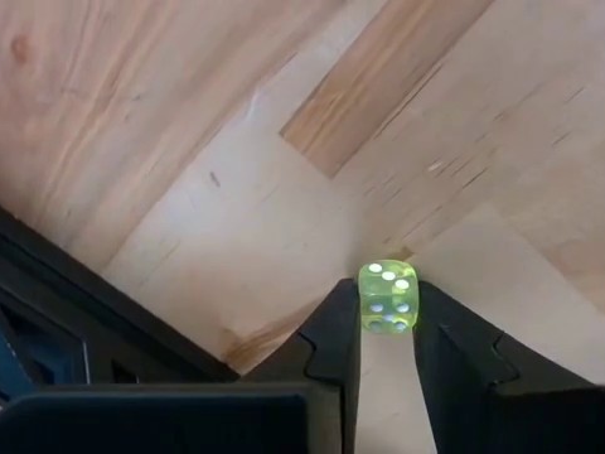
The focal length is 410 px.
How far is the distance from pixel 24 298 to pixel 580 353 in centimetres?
15.6

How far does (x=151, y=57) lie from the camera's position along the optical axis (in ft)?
0.309

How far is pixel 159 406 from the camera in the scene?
0.036m

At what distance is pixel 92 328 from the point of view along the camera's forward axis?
13.2 centimetres

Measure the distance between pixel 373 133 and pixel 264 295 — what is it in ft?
0.197

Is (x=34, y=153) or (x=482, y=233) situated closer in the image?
(x=482, y=233)

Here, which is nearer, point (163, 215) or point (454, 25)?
point (454, 25)

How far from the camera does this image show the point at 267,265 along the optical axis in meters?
0.117

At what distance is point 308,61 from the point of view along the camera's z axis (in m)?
0.084

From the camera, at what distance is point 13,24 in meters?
0.100

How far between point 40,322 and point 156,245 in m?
0.041

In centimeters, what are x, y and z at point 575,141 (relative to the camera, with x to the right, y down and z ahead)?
(5.4, -1.7, 7.6)

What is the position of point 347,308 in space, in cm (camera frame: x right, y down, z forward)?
(0.9, 1.7, 8.5)

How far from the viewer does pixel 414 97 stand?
8.1 cm

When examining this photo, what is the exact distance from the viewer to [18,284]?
0.416 ft

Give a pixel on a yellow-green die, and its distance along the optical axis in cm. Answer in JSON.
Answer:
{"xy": [387, 299], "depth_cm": 9.8}

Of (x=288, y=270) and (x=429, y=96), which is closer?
(x=429, y=96)

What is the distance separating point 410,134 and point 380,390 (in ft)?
0.275
